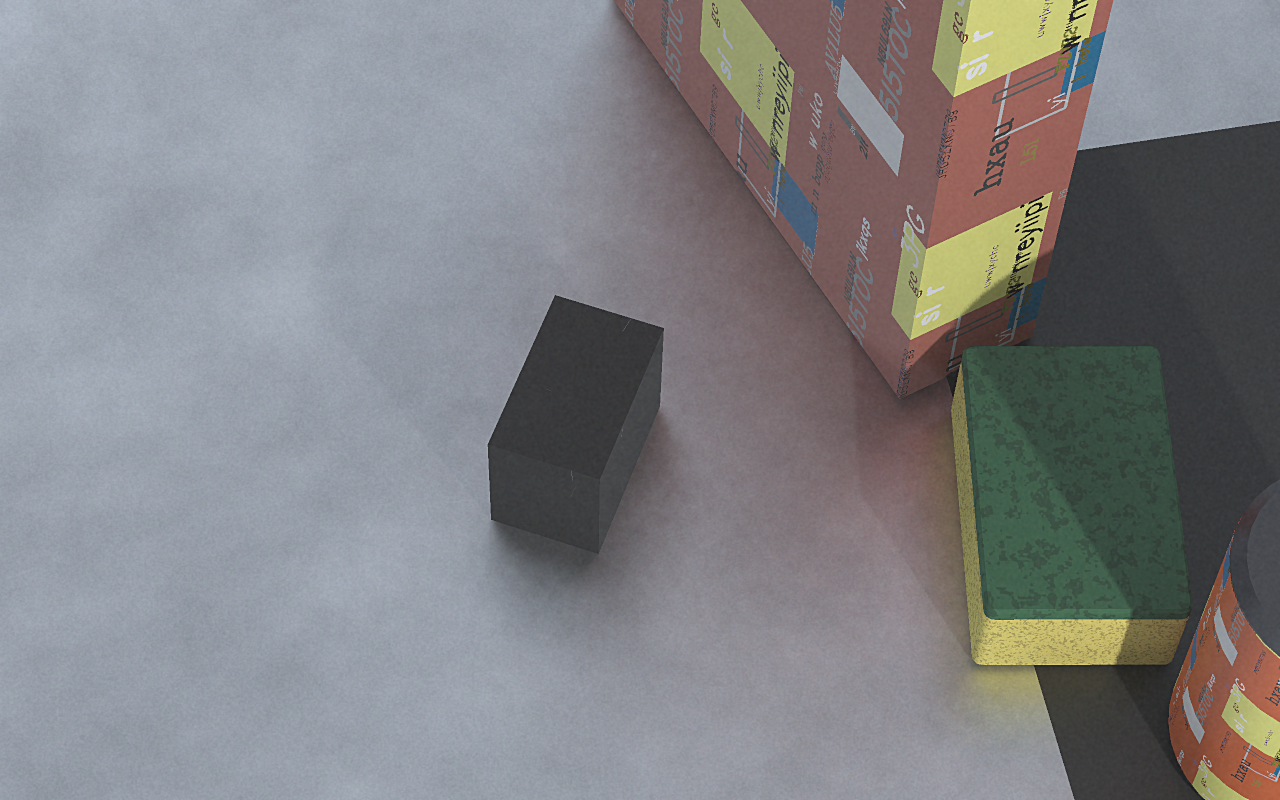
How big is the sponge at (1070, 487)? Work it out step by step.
Real size ≈ 10.6 cm
Opposite edges: (1058, 346), (1085, 664)
Size in pixels = √((1085 - 1058)² + (664 - 346)²) = 319 px
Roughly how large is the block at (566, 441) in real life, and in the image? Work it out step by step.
Real size ≈ 7.7 cm
Opposite edges: (529, 531), (619, 315)
Size in pixels = √((619 - 529)² + (531 - 315)²) = 234 px
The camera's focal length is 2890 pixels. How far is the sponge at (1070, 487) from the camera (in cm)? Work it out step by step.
Distance from the camera = focal length · real size / size in pixels = 2890 · 10.6 / 319 = 96.0 cm
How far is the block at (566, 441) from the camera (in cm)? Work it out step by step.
Distance from the camera = focal length · real size / size in pixels = 2890 · 7.7 / 234 = 95.1 cm
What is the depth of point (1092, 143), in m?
1.045
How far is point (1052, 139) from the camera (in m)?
0.895
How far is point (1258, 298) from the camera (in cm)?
100.9
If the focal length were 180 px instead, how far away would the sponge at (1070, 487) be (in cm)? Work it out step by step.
Distance from the camera = focal length · real size / size in pixels = 180 · 10.6 / 319 = 6.0 cm
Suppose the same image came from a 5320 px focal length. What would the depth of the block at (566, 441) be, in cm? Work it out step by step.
Distance from the camera = focal length · real size / size in pixels = 5320 · 7.7 / 234 = 175.1 cm
